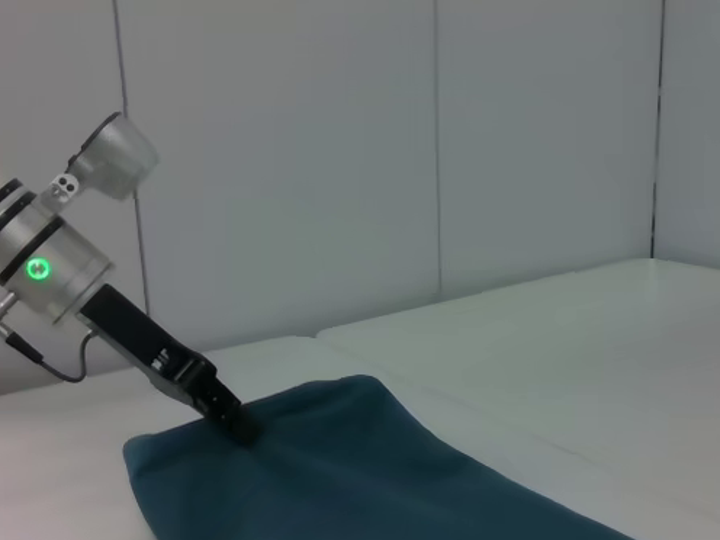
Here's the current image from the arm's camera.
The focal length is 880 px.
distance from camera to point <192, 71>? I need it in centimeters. Roughly 90.6 centimeters from the viewpoint.
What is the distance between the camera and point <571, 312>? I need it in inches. Roughly 41.8 inches from the viewpoint.
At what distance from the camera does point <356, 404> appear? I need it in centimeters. Looks like 72.5 centimeters.
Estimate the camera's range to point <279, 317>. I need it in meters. 1.019 meters from the camera.
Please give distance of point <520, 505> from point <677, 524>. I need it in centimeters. 10.2 centimeters
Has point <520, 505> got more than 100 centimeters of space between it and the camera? nope
